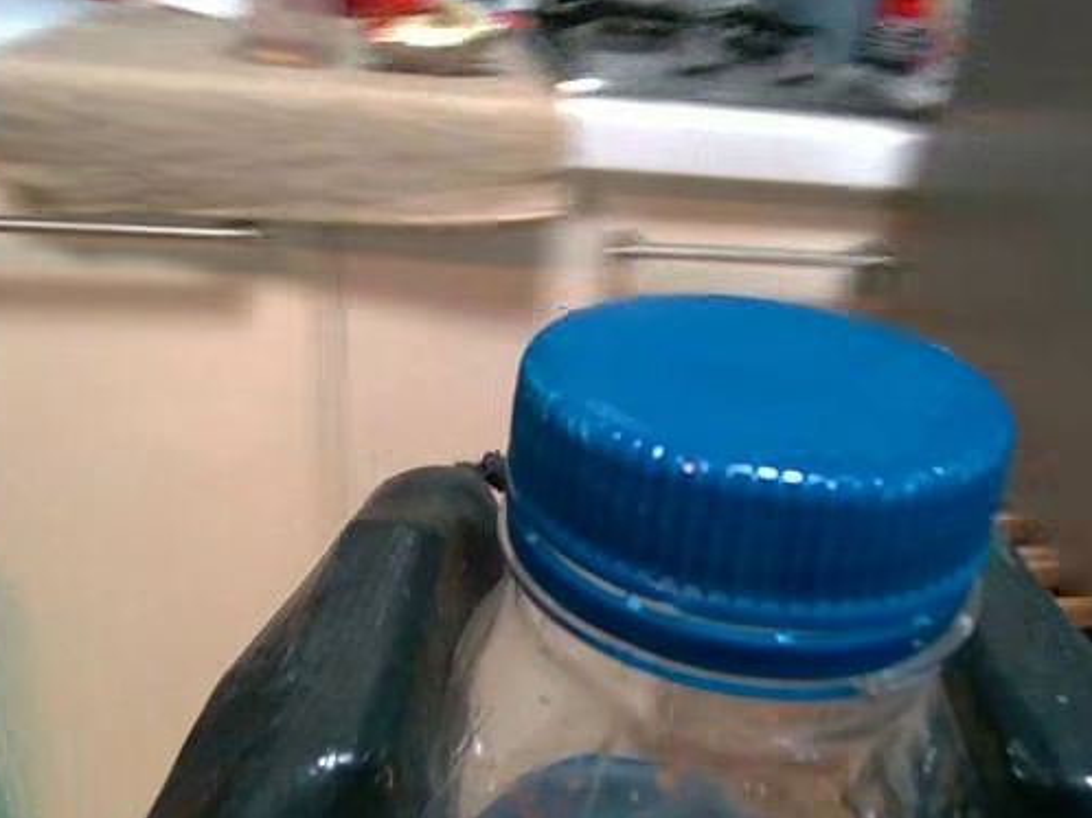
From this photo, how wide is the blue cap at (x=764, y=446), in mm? I'd say 35 millimetres.
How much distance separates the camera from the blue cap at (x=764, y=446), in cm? Estimated at 5.7 centimetres.
